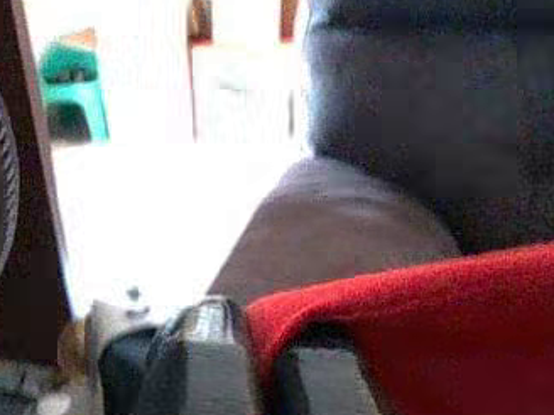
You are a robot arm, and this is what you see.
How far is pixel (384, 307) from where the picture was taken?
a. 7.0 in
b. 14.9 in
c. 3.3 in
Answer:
c. 3.3 in
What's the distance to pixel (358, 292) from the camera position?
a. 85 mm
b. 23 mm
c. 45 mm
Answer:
a. 85 mm
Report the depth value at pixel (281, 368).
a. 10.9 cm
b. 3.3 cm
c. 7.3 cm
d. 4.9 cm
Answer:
c. 7.3 cm
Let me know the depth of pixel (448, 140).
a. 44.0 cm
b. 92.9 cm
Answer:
b. 92.9 cm
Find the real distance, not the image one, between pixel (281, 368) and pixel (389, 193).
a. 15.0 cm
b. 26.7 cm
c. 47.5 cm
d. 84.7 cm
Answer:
d. 84.7 cm
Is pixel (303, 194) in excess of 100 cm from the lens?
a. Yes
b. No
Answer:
b. No
